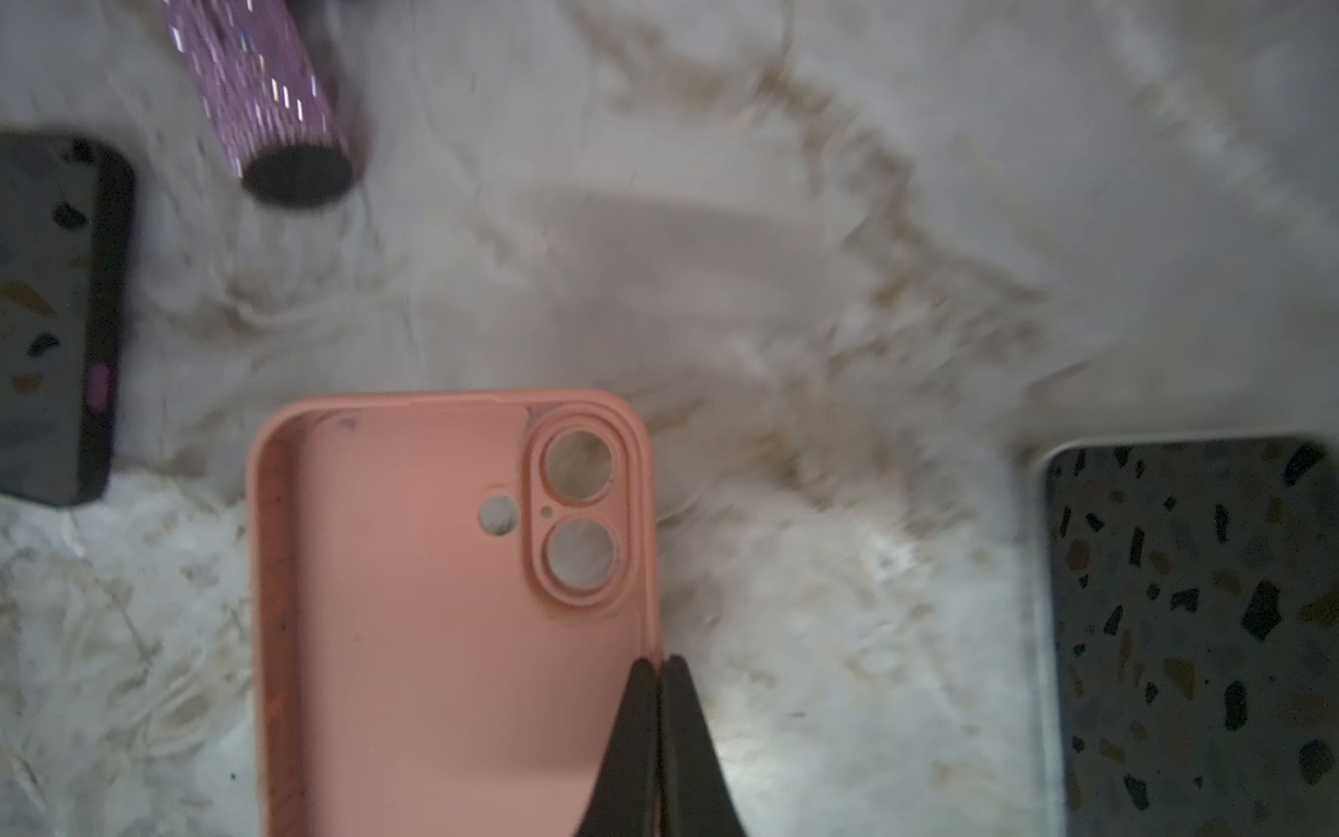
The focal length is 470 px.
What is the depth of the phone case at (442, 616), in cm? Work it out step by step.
Real size ≈ 7.7 cm
Edge pixels: (254, 623), (657, 609)
Size in the image = sqrt((657 - 254)^2 + (623 - 609)^2) = 403 px
Distance from the camera = focal length * real size / size in the image = 470 * 7.7 / 403 = 9.0 cm
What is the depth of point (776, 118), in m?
0.155
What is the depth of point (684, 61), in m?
0.160
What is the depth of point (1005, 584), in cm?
14.3
